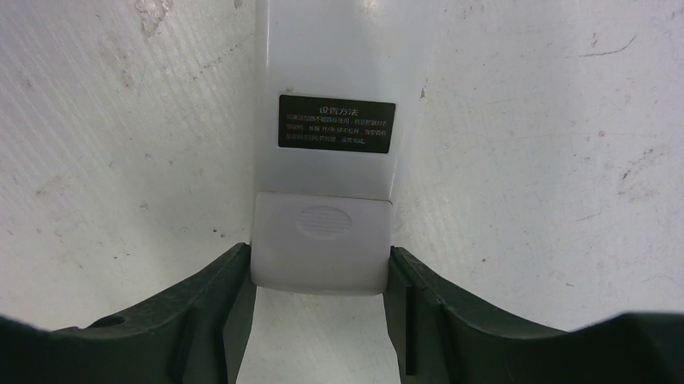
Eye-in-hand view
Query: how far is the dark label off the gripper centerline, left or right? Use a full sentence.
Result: The sideways correction needed to align the end effector with the dark label is 0.002 m to the right.
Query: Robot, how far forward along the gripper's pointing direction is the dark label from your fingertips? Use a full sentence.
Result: Measured along the approach axis, the fingertips are short of the dark label by 0.017 m.
